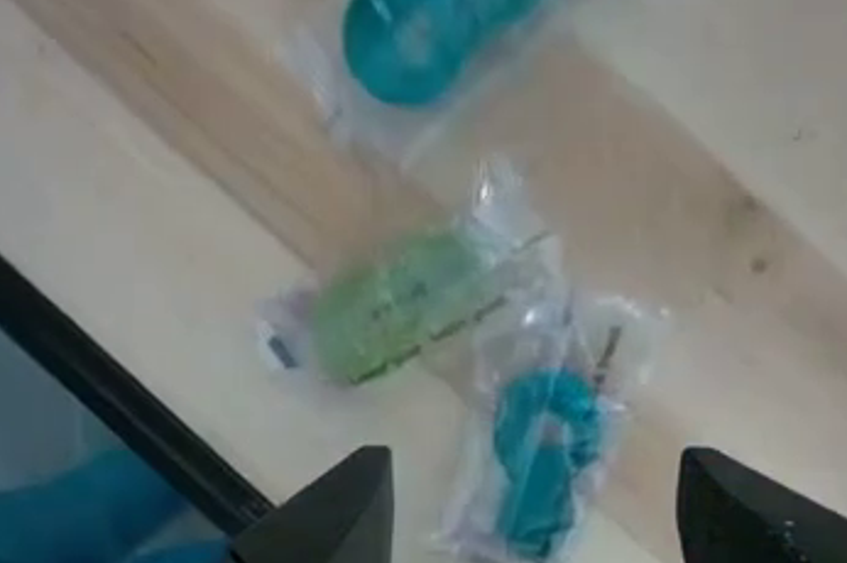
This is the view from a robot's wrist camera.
In a straight line, how far is the teal candy at [547, 395] from the fingertips?
Answer:
63 mm
